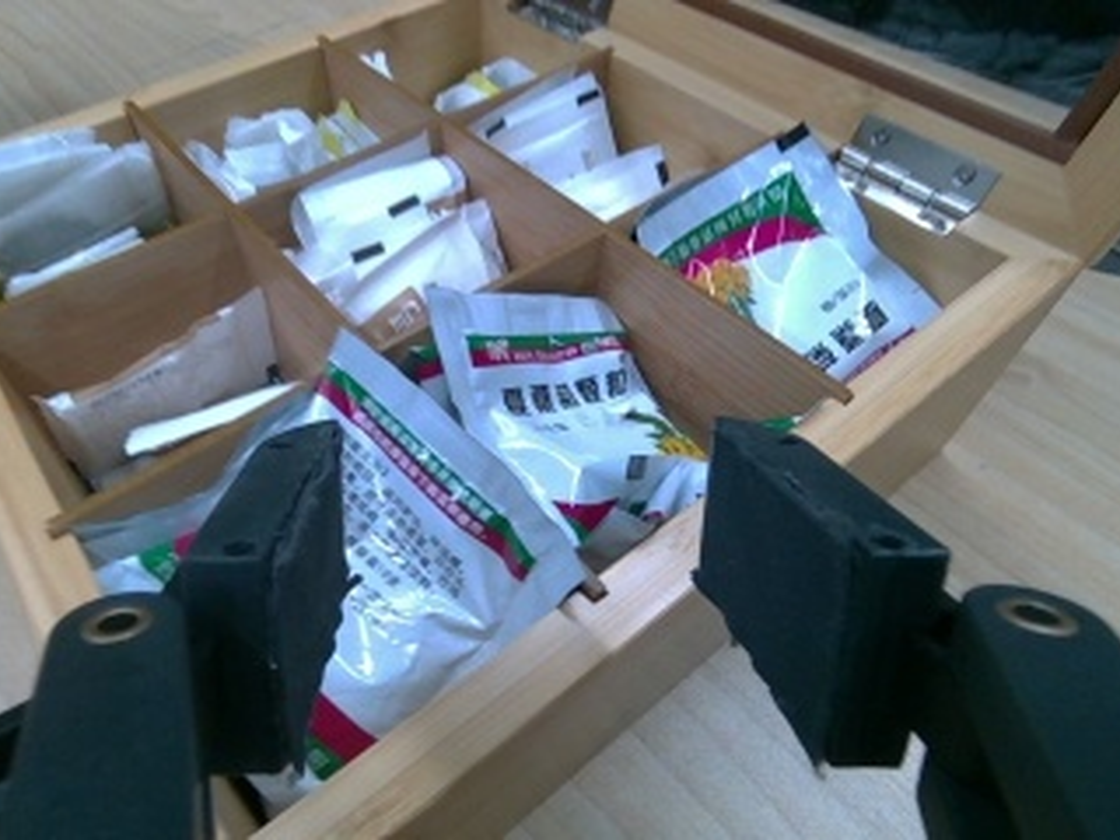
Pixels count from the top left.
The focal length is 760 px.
- length (the hinge seen at <901, 169>): 1.4 inches
- distance the square wooden compartment box seen at <726, 71> to the hinge seen at <901, 169>: 2.4 inches
- the hinge seen at <901, 169> width, estimated: 0.8 inches
- the square wooden compartment box seen at <726, 71> camera depth: 9.2 inches
